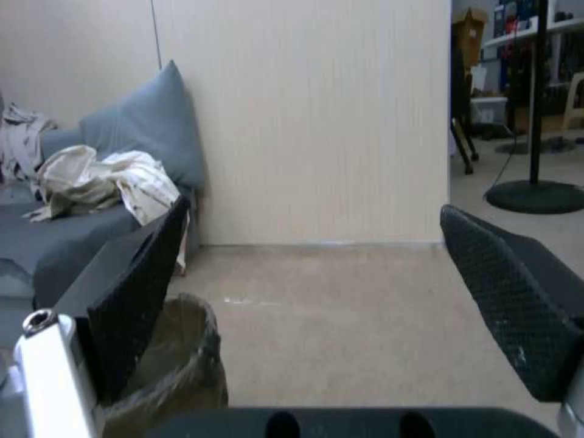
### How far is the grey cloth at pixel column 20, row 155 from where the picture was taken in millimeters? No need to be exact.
around 1596mm

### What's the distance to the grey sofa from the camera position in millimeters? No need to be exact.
around 832mm

